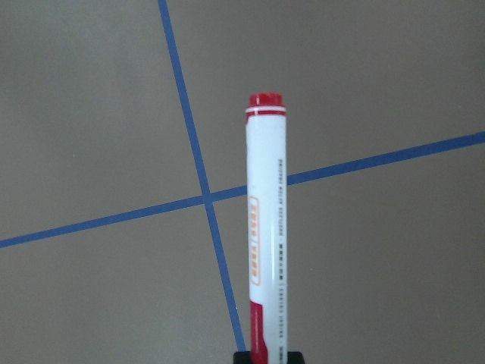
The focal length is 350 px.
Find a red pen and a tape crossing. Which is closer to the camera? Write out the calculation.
Red pen: pixel (264, 227), depth ≈ 12.3 cm
Tape crossing: pixel (208, 199), depth ≈ 40.3 cm
Compare the depths: 12.3 < 40.3
Answer: red pen
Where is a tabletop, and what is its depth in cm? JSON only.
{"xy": [364, 83], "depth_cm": 34.3}
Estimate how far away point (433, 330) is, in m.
0.34
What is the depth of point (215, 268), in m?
0.41
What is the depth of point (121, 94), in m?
0.42
